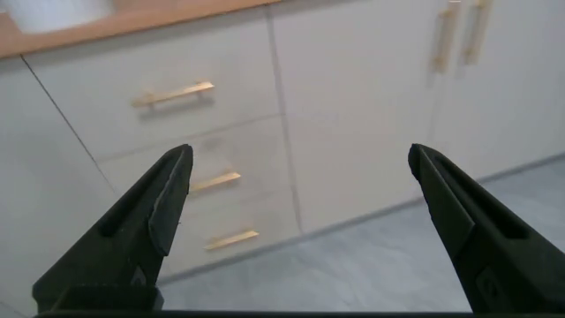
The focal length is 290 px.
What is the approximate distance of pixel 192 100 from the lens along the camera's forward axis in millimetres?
558

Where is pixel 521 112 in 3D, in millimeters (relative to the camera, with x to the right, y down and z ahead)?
(743, -141, 881)

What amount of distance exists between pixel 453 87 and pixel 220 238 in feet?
2.477

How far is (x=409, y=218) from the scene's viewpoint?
101.2cm

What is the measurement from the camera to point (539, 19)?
0.667 metres

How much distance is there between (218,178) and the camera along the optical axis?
0.693 metres

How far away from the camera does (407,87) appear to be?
701 mm

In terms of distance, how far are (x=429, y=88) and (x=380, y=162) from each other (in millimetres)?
241

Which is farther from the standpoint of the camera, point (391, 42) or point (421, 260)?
point (421, 260)

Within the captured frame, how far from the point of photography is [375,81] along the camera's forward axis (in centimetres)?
66.4

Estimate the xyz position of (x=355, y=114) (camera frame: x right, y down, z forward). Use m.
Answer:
(0.181, -0.107, 0.704)

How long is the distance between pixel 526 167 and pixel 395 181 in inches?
23.08

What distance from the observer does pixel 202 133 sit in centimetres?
60.9

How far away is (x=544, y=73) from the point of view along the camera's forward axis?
2.613 feet

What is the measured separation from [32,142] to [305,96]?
0.530 metres

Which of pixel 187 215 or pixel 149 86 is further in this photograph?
pixel 187 215

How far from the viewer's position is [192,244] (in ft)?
2.683

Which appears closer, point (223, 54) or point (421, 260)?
point (223, 54)

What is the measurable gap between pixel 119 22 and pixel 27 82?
182 mm

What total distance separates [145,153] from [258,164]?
254 millimetres

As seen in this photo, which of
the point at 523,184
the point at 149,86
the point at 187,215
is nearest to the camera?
the point at 149,86

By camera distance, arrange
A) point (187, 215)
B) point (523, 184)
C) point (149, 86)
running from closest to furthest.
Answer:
point (149, 86) → point (187, 215) → point (523, 184)

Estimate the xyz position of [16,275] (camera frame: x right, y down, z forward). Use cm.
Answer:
(-66.2, 29.2, 71.3)
